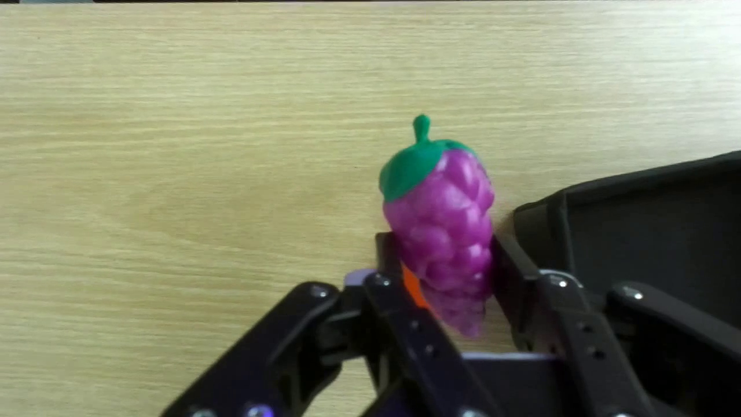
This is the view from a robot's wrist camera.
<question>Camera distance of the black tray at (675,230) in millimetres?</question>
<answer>254 mm</answer>
